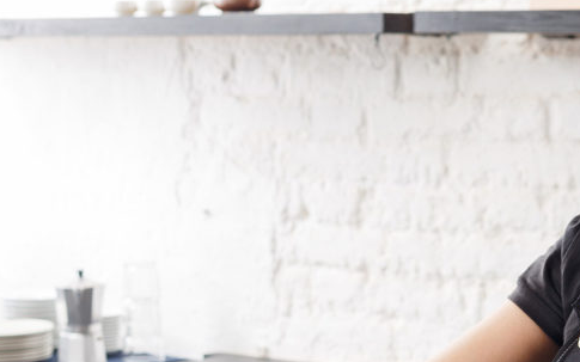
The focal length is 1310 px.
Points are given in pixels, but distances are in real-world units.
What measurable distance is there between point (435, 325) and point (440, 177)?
390 millimetres

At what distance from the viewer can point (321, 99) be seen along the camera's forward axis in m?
3.61

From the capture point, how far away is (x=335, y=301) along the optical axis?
361 centimetres

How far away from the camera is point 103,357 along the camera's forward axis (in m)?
3.63

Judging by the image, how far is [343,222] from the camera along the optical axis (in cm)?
358

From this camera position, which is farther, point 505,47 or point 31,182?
point 31,182

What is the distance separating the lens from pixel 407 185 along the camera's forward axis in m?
3.47

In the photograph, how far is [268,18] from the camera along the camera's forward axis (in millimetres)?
3369

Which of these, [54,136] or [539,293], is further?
[54,136]

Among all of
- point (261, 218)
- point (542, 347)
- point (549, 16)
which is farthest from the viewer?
point (261, 218)

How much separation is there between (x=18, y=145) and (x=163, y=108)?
0.60m

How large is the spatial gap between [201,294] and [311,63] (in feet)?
2.49

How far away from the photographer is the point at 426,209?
3.44 metres

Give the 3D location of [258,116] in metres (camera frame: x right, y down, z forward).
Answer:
(-0.09, -0.18, 3.73)

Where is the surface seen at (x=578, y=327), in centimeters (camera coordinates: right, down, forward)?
(40, 21, 181)

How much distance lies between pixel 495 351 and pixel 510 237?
4.71 ft

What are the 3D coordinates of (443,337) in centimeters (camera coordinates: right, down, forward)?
(40, 41, 342)

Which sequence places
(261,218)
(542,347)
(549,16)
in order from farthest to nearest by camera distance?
(261,218) → (549,16) → (542,347)

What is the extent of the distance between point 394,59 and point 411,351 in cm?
78

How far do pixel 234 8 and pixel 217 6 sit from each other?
0.17 feet

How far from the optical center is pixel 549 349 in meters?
1.90

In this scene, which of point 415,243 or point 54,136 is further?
point 54,136

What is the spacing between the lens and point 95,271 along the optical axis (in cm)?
408
